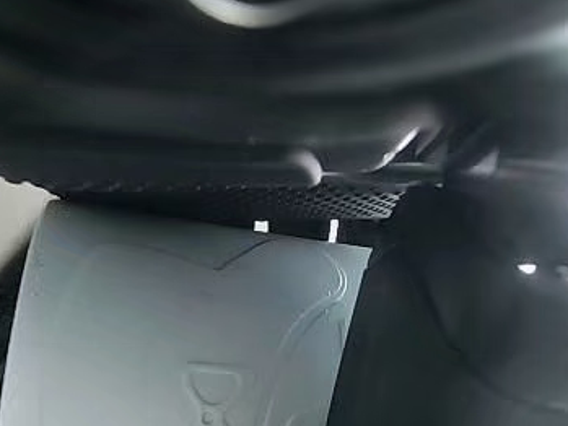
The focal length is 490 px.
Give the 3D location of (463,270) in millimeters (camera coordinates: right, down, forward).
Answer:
(23, 8, 63)

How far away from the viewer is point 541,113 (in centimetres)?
5.7

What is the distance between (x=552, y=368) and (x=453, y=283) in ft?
0.05

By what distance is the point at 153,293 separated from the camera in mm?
87

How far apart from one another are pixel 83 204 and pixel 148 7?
0.169 ft

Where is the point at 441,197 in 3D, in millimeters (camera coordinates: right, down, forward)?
(21, -2, 67)

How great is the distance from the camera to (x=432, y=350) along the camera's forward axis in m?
0.07

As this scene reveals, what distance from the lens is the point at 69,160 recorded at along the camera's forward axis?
0.06 meters

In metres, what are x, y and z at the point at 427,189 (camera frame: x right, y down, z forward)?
(0.020, -0.003, 0.070)

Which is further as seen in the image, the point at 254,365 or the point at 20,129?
the point at 254,365

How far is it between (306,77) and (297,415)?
0.06 metres

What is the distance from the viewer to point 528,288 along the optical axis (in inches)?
2.28

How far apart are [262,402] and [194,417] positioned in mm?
13

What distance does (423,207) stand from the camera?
2.73 inches

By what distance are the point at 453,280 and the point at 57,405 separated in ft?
0.22

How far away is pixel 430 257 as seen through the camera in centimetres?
6.6

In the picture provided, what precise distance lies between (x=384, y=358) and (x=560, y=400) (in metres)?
0.02

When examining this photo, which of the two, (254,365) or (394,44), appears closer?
(394,44)

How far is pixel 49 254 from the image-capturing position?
85 millimetres

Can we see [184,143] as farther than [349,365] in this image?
No

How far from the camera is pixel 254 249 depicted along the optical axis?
95 millimetres
